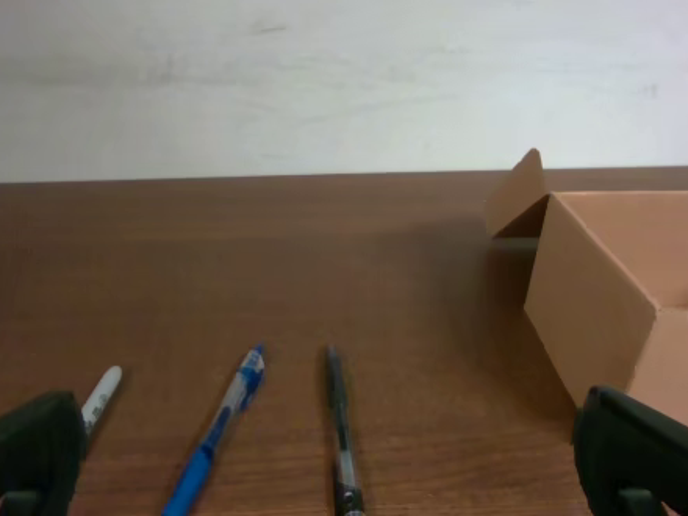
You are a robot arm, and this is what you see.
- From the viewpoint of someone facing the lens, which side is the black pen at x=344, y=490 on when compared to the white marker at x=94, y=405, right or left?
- Left
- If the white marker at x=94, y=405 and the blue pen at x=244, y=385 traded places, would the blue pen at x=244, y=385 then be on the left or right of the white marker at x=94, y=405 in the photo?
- Left
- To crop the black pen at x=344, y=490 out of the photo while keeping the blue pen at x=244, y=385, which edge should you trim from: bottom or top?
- Bottom
